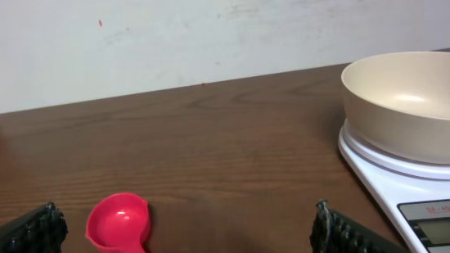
[request] fingertips—the red scoop at (118, 223) distance? I need it in inches. Tell me briefly.
[reply] My estimate: 8.8 in.
[request] fingertips—the digital scale at (407, 184) distance? I need it in inches. Tell me briefly.
[reply] My estimate: 10.7 in.
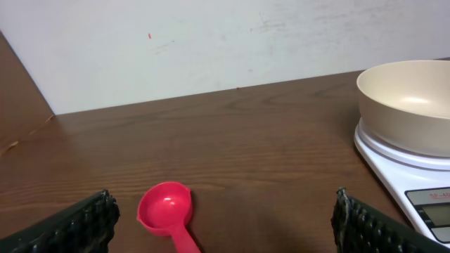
[request] fingertips—the digital scale at (413, 174) distance? I need it in inches. Tell me briefly.
[reply] My estimate: 10.7 in.
[request] fingertips—the red scoop at (164, 208) distance? I need it in inches. Tell me briefly.
[reply] My estimate: 8.8 in.
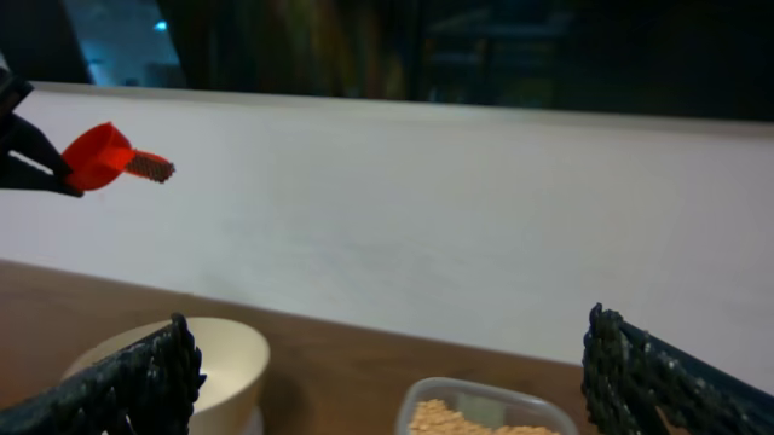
[request] fingertips—the bowl at (232, 344) distance? I need it in inches. Tell me briefly.
[reply] My estimate: 15.5 in.
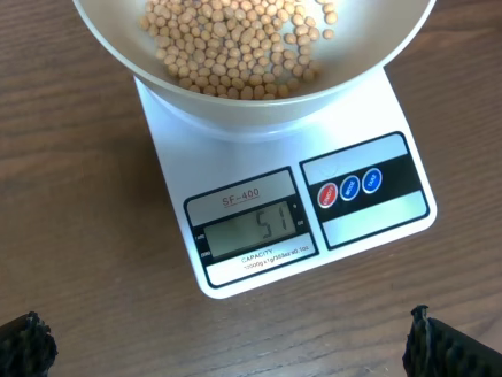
[request] fingertips—the display at (264, 224) distance? I need it in inches. Tell me briefly.
[reply] My estimate: 5.1 in.
